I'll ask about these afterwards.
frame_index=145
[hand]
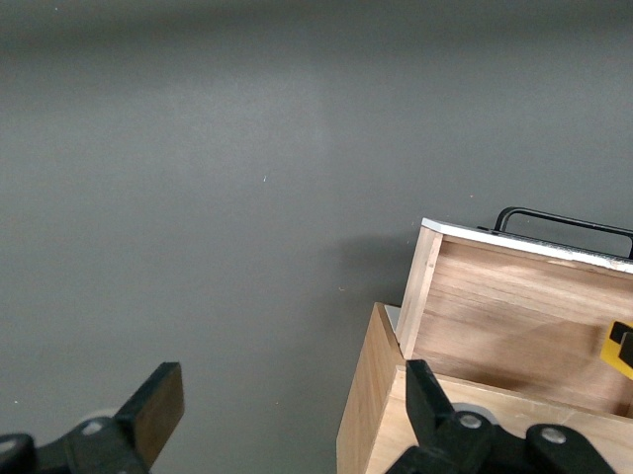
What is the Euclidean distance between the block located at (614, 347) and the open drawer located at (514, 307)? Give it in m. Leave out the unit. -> 0.109
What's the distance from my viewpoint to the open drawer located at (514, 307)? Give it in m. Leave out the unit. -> 0.459
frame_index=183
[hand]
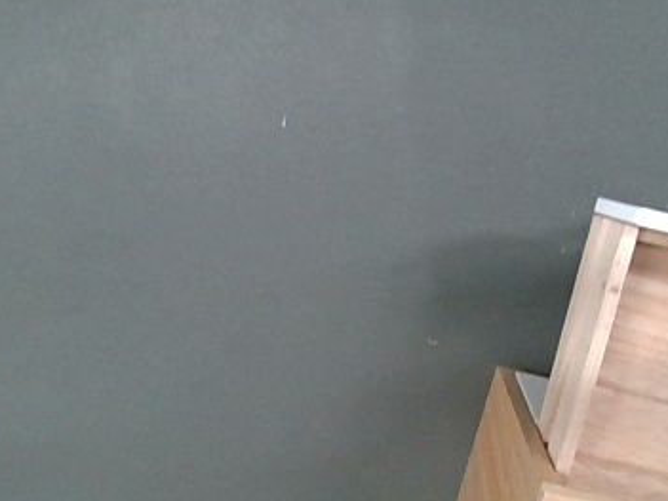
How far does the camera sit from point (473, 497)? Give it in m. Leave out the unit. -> 0.550
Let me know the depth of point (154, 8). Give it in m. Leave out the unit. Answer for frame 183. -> 0.558
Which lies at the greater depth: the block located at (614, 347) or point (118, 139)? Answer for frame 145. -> point (118, 139)
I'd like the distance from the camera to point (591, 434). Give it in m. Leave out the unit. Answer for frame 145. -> 0.404
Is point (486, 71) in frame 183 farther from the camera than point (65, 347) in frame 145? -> no
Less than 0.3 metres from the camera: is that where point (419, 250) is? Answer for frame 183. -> no
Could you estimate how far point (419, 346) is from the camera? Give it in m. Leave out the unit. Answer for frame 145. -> 0.472
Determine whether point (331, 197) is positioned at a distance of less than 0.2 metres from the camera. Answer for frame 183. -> no
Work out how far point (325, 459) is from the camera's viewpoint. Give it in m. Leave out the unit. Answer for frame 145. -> 0.659
